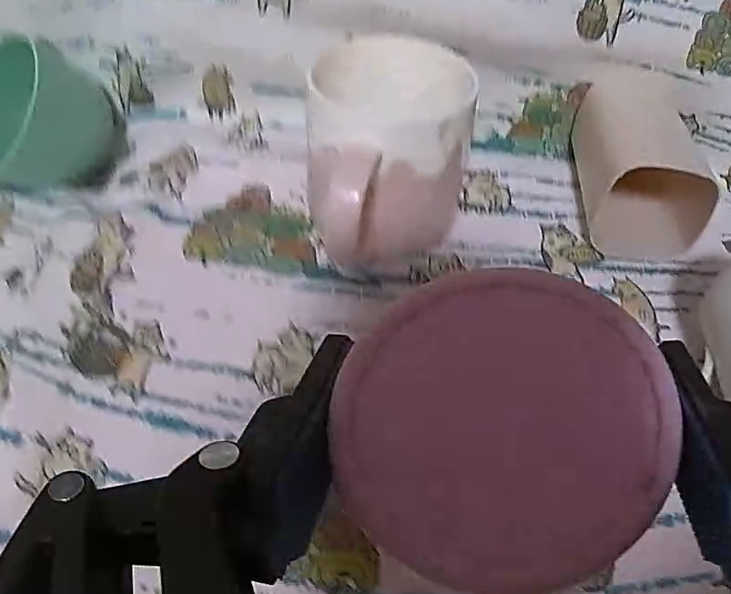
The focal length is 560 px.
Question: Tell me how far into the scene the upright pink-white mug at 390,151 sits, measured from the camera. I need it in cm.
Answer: Its depth is about 23.9 cm.

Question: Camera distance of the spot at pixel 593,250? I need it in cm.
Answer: 31.1 cm.

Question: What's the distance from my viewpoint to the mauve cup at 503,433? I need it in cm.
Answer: The depth is 9.1 cm.

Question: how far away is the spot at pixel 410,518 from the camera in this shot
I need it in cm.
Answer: Roughly 8.8 cm from the viewpoint.

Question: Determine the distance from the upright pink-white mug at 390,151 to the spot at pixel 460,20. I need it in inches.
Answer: Roughly 4.8 in in a straight line.

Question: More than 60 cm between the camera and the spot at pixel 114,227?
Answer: No.

